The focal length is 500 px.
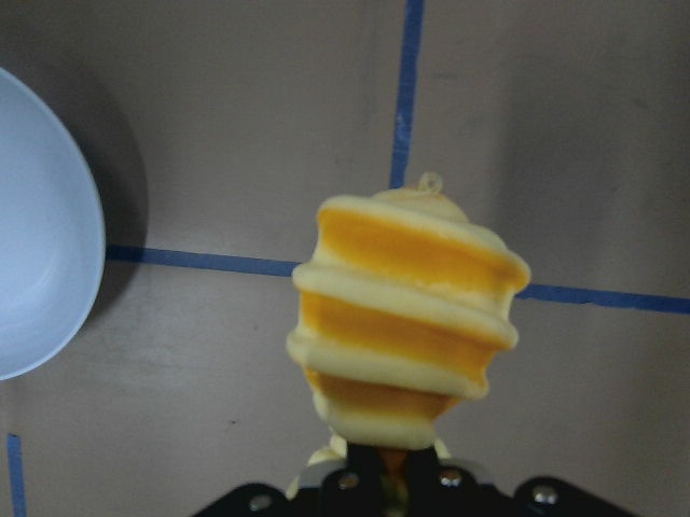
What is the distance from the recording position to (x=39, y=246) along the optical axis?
12.21 inches

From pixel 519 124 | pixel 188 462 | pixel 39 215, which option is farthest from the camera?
pixel 188 462

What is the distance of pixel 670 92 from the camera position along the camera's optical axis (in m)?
0.275

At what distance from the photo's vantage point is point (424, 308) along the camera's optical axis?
0.114 meters

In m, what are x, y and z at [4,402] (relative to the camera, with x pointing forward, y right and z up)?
(0.338, -0.232, -0.098)

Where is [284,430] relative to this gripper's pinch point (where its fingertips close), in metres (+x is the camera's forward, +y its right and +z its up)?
(0.173, -0.054, -0.057)

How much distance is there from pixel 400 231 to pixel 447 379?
0.119 feet

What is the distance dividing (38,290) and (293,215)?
0.172m

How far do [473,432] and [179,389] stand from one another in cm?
19.5

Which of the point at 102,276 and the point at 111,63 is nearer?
the point at 111,63

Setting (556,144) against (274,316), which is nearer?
(556,144)

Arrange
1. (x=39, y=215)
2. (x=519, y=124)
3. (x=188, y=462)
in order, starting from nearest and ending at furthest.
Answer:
(x=519, y=124)
(x=39, y=215)
(x=188, y=462)

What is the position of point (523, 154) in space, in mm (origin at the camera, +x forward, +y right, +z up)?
(286, 101, 59)

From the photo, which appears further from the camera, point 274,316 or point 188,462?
point 188,462

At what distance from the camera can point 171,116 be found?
0.290 meters

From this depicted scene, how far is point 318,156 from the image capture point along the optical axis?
0.957ft

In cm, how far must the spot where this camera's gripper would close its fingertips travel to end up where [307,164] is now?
17.8

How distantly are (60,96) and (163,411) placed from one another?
0.677ft

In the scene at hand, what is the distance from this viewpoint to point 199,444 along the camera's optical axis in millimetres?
339

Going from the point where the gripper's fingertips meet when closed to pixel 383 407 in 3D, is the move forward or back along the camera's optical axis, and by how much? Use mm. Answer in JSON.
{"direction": "back", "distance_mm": 41}

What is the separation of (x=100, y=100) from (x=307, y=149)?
12.3 cm

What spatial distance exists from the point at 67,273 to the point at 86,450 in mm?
128

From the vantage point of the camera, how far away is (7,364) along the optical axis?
314 mm

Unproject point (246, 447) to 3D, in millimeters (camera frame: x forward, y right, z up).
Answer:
(338, -68, -127)

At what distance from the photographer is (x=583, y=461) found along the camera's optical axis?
330 millimetres

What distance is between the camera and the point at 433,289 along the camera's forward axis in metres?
0.119

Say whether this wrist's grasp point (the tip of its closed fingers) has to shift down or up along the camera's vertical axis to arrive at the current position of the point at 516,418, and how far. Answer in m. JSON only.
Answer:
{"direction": "down", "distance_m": 0.046}
